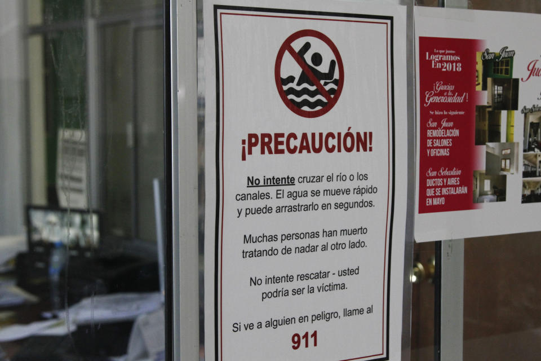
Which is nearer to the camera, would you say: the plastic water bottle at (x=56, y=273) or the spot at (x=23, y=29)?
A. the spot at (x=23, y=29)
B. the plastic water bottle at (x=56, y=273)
B. the plastic water bottle at (x=56, y=273)
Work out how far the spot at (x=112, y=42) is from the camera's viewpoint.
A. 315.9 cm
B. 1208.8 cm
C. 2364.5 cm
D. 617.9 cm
A. 315.9 cm
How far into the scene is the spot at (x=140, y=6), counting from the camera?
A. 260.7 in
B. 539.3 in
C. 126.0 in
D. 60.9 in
C. 126.0 in
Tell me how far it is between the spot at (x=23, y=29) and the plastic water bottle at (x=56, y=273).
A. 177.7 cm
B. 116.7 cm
B. 116.7 cm
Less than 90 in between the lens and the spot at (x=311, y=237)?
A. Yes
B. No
A. Yes
